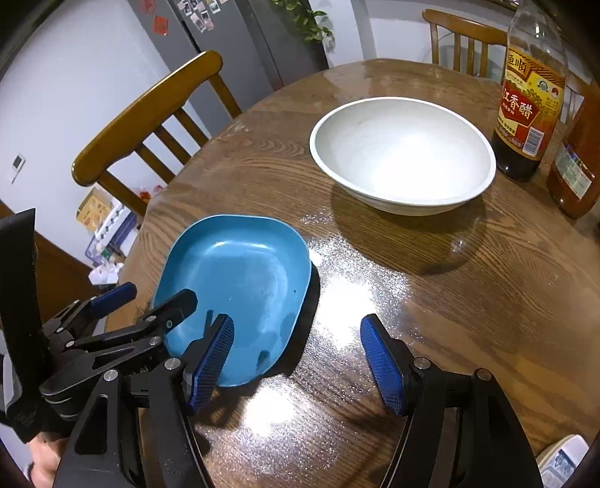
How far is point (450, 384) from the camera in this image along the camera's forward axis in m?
0.064

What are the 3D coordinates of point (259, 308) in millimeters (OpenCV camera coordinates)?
(-29, 39, 167)

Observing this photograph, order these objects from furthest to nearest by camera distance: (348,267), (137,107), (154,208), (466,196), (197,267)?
(137,107), (154,208), (197,267), (348,267), (466,196)

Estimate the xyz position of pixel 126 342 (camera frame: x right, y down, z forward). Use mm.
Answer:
(-95, 48, 96)

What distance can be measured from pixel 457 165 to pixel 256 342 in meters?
0.211

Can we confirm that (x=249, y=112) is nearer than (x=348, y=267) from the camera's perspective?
No

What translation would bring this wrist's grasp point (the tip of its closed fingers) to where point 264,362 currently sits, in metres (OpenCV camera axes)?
(-0.024, 0.034, 0.013)

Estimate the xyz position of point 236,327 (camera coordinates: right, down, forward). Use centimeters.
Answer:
(-4.7, 5.4, 16.6)

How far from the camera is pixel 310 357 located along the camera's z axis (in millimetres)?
144

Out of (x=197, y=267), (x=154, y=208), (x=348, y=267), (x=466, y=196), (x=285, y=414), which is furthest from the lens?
(x=154, y=208)

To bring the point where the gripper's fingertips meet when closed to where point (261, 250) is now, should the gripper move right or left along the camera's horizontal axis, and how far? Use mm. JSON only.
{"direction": "left", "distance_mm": 30}

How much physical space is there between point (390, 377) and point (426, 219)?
137mm

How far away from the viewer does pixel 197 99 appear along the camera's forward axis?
1.197 metres

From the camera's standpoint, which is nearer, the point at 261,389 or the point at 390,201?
the point at 390,201

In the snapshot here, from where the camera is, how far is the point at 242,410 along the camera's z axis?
13.6cm

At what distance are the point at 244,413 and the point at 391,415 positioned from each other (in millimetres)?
101

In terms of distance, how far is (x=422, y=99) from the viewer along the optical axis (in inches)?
9.76

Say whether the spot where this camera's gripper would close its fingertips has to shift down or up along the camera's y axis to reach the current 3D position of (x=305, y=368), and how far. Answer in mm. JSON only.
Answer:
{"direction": "down", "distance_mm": 37}

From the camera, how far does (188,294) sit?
0.150 m

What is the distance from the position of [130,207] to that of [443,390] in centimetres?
57.1

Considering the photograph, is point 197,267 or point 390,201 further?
point 197,267

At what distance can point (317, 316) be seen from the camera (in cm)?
15.6

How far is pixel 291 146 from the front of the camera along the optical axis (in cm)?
25.4

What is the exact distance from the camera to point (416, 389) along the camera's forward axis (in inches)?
2.52

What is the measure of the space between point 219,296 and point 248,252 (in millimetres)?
44

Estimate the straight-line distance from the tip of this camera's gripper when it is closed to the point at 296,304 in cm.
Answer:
2.3

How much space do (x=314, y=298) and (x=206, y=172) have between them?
23.2 cm
